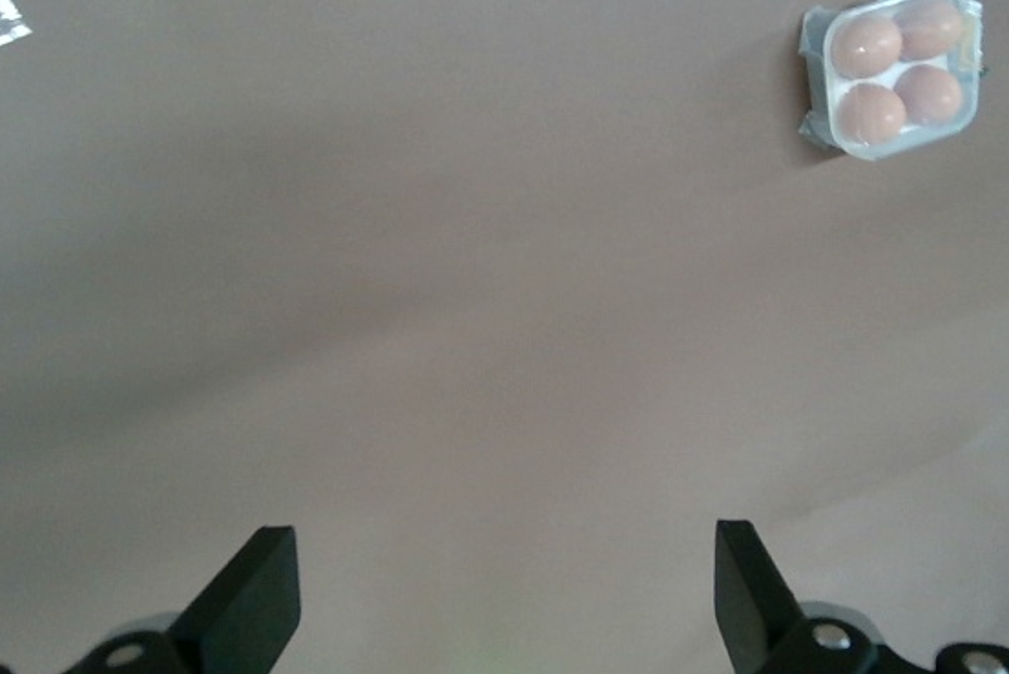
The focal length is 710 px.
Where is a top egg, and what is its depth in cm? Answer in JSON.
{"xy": [867, 46], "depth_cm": 45.9}
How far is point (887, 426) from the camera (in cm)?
65.8
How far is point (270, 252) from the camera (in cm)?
46.7
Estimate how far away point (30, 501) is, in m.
0.486
